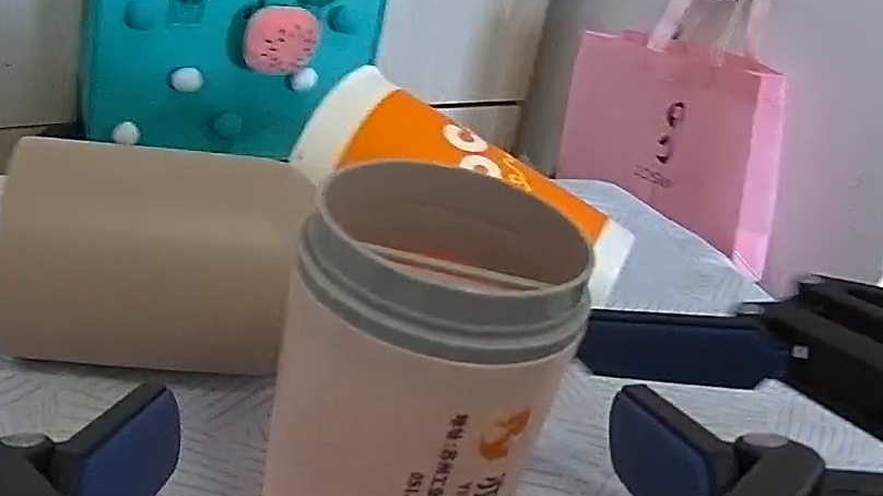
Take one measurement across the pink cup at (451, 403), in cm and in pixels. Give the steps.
Physical size ≈ 5.6 cm
Opposite edges: (277, 377), (546, 418)
Apparent size = √((546 - 277)² + (418 - 377)²) = 272 px
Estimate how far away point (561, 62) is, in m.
1.22
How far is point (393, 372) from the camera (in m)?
0.14
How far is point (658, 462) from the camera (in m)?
0.13
